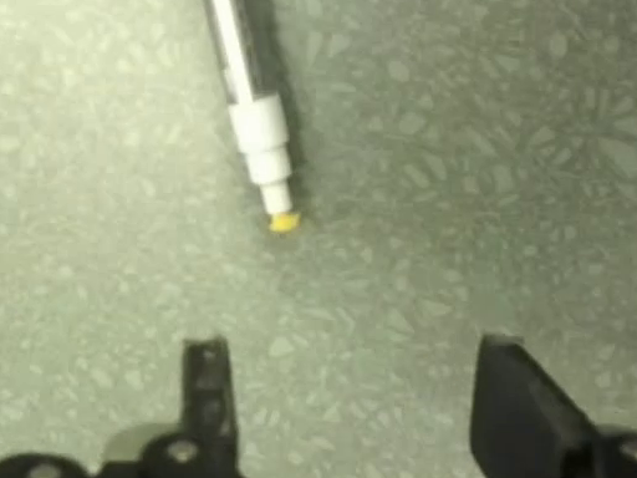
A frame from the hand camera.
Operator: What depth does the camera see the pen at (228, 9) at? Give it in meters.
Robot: 0.185 meters
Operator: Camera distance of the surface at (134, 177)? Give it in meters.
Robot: 0.205 meters
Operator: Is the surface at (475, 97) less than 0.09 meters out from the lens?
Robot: no
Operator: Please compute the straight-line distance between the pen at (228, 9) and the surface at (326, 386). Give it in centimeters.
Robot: 9.1 centimeters
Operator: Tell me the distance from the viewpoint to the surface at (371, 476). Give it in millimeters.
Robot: 229 millimeters
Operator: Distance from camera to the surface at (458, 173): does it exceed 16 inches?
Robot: no
